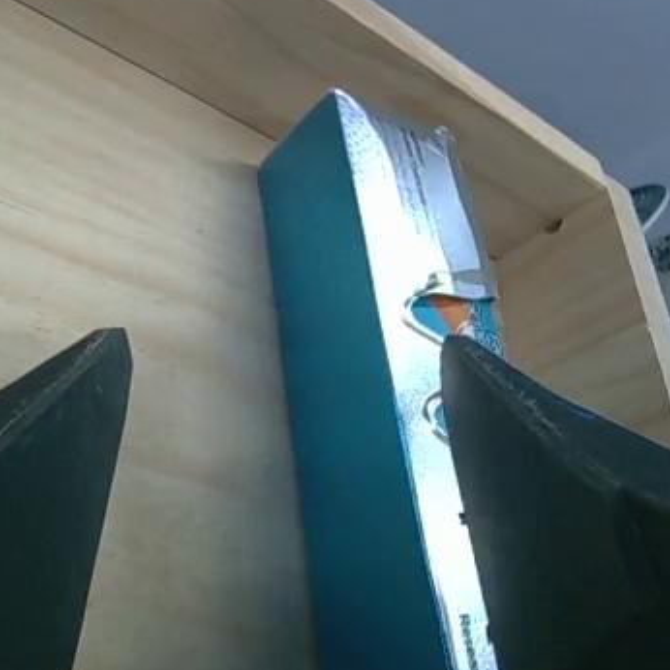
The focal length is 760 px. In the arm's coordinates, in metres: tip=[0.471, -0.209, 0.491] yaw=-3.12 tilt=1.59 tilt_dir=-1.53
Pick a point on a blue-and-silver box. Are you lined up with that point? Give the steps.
Blue-and-silver box: at (378, 264)
Where the gripper would land if lowered straight down: (185, 423)
Offset right in the picture ~ 0.025 m
Offset up in the picture ~ 0.031 m
Picture right, in the arm's axes = (cos(yaw), sin(yaw)) = (cos(-3.12), sin(-3.12)) = (-1.000, -0.022)
Picture up, in the arm's axes = (-sin(yaw), cos(yaw)) = (0.022, -1.000)
Move = offset right * picture right + offset up * picture up = 0.025 * (-1.000, -0.022) + 0.031 * (0.022, -1.000) = (-0.024, -0.032) m
New position = tip + move = (0.471, -0.209) + (-0.024, -0.032) = (0.447, -0.241) m
Distance to move = sqrt((-0.024)**2 + (-0.032)**2) = 0.040 m
Lined up (within 0.02 m)? 0.040 >= 0.02, so no
